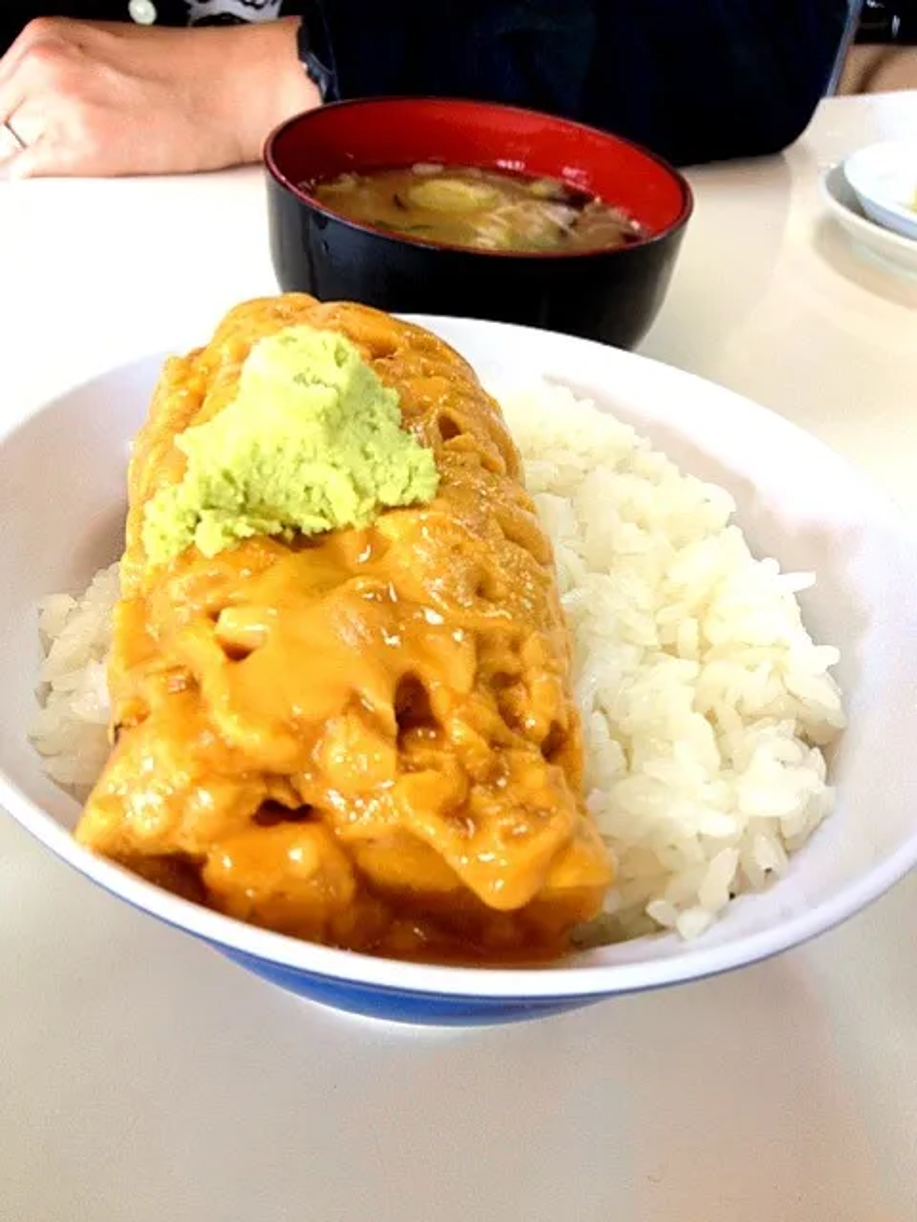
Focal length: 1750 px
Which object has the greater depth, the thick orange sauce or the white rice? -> white rice
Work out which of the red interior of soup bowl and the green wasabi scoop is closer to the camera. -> green wasabi scoop
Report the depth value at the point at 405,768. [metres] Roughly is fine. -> 0.28
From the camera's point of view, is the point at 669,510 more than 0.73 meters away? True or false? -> false
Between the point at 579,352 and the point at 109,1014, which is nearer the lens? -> point at 109,1014
